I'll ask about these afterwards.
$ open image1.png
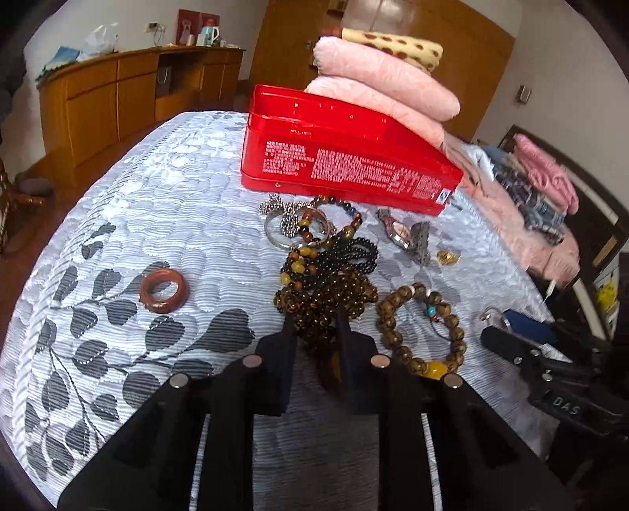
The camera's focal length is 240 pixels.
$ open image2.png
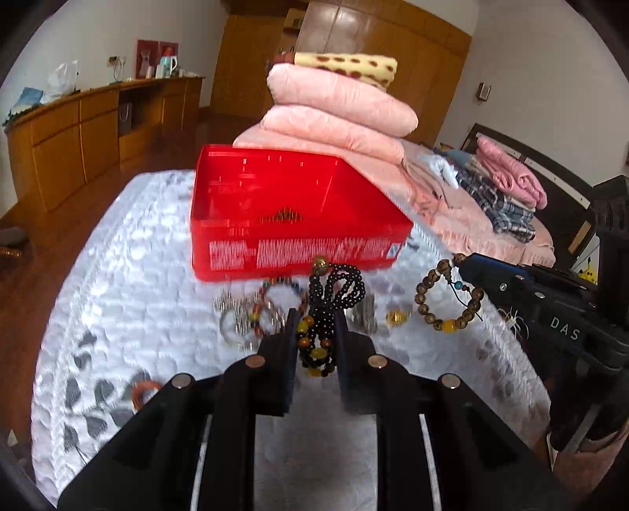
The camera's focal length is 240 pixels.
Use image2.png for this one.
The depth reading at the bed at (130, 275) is 0.192 meters.
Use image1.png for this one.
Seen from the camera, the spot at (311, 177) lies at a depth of 0.209 meters.
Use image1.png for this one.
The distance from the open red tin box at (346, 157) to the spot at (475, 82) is 3.783 meters.
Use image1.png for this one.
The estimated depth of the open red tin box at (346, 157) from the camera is 0.199 meters.
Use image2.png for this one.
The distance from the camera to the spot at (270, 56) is 2.689 meters.
